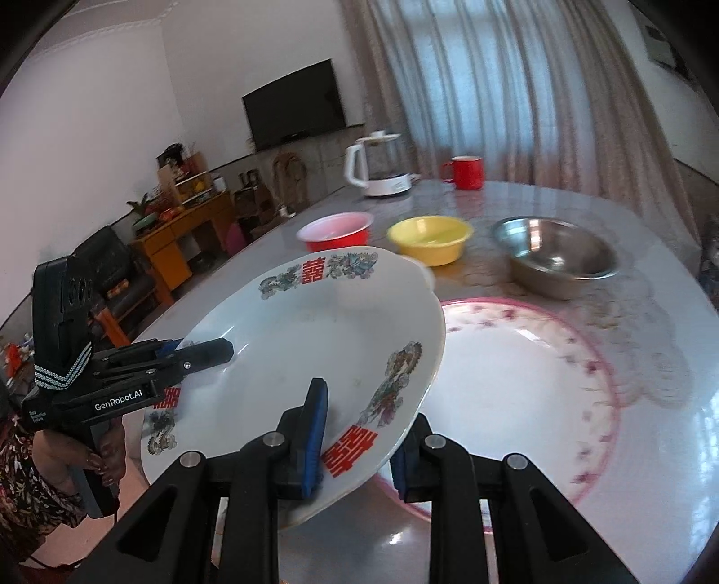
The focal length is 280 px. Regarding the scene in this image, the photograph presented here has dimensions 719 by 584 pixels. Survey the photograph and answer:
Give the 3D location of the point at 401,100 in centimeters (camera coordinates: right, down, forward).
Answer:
(32.9, -148.8, 148.4)

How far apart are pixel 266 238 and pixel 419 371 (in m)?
0.604

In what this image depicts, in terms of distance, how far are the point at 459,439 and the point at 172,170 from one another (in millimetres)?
3655

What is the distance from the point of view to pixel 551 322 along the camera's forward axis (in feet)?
0.625

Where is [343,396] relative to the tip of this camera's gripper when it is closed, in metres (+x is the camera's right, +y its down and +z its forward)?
(-0.006, 0.004, 0.003)

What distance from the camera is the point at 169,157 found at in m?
2.379

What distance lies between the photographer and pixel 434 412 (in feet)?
0.612

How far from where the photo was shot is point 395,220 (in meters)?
0.540

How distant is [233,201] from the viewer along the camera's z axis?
275.7 centimetres

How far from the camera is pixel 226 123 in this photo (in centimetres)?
222.7

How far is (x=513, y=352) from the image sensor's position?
20.0 cm

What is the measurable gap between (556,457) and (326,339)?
0.178 meters

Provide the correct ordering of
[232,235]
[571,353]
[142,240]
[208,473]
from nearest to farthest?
1. [208,473]
2. [571,353]
3. [142,240]
4. [232,235]

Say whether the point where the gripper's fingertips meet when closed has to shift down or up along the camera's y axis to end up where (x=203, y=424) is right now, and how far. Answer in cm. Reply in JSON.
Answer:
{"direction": "down", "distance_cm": 3.2}

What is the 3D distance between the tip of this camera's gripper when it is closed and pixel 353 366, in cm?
1.4

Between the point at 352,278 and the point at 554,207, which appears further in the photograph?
the point at 554,207

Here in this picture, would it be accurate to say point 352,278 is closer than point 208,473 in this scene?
No

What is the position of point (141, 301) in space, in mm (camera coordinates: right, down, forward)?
(-2120, -116, 2158)

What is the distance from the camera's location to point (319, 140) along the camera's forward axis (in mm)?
2015

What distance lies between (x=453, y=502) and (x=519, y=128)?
200.2 cm

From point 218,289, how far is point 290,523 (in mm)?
461

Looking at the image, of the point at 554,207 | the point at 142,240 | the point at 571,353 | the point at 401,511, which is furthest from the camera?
the point at 142,240

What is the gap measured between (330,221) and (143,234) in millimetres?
2831

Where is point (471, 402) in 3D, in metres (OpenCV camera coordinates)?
(0.087, 0.066, 0.185)

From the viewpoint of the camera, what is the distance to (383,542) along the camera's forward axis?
127 mm

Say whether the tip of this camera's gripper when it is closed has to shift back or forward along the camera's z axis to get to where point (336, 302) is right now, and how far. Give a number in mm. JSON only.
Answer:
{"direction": "forward", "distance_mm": 46}

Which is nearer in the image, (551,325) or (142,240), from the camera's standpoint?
(551,325)
